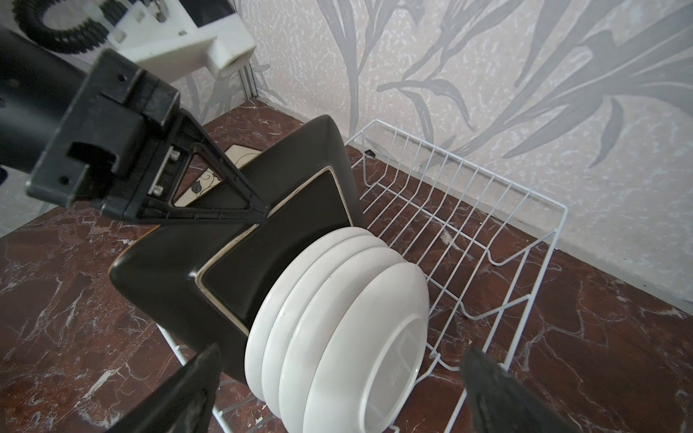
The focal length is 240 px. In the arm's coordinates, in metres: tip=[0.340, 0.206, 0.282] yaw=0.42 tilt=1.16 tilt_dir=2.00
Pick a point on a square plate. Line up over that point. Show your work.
Square plate: pixel (180, 277)
Going straight down, the gripper lands at: (337, 392)
Gap right in the picture ≈ -0.101 m
Gap up in the picture ≈ 0.053 m
Picture right, in the arm's axes = (cos(yaw), sin(yaw)) = (cos(0.42), sin(0.42)) = (0.913, 0.408)
Picture up, in the arm's axes = (-sin(yaw), cos(yaw)) = (-0.408, 0.913)
Move = gap right · picture right + gap up · picture up = -0.101 · (0.913, 0.408) + 0.053 · (-0.408, 0.913) = (-0.114, 0.007) m
New position = tip + move = (0.340, 0.206) + (-0.114, 0.007) = (0.226, 0.213) m
Length of the move = √((-0.114)² + 0.007²) = 0.114 m
Lined up before the move (within 0.02 m)? 0.114 ≥ 0.02, so no
